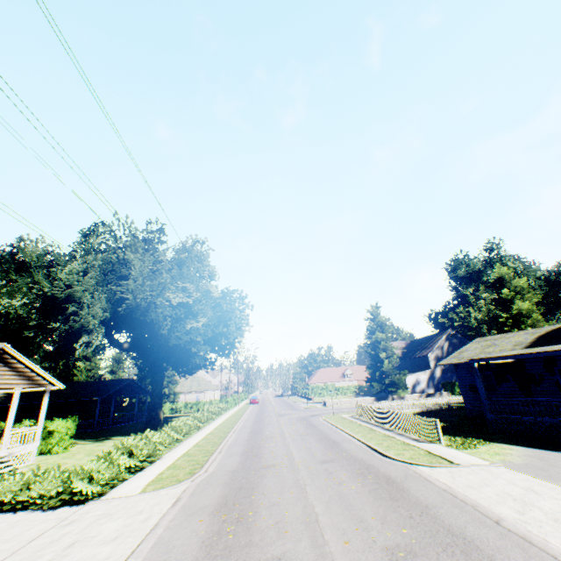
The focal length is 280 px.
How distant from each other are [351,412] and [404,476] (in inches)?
907

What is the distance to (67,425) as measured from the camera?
2088 centimetres

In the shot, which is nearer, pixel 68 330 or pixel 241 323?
pixel 68 330

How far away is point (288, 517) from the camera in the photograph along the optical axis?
8125mm

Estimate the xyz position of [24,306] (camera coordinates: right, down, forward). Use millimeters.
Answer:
(-33904, 3431, 37219)

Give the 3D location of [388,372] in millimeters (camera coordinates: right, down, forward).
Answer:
(17500, 14808, 45344)

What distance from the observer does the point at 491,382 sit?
2202cm

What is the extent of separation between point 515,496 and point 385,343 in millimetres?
41059

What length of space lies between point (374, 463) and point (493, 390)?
15621 millimetres

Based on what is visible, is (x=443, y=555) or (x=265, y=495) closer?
(x=443, y=555)

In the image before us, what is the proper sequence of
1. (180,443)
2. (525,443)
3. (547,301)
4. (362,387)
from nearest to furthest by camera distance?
(525,443) → (180,443) → (547,301) → (362,387)

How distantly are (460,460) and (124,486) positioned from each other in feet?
46.5

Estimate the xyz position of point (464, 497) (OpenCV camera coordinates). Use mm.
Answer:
(5631, 6653, 8602)

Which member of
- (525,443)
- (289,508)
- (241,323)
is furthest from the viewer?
(241,323)

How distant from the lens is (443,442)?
15797mm

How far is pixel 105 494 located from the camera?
10836 mm

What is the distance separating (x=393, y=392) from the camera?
44.8 metres

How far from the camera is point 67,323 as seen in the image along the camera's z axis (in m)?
24.1

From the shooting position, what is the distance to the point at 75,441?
1008 inches

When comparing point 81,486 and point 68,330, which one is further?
point 68,330

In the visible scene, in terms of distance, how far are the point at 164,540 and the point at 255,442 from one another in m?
13.0

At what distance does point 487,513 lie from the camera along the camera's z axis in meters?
7.56

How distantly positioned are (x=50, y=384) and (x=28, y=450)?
390 centimetres
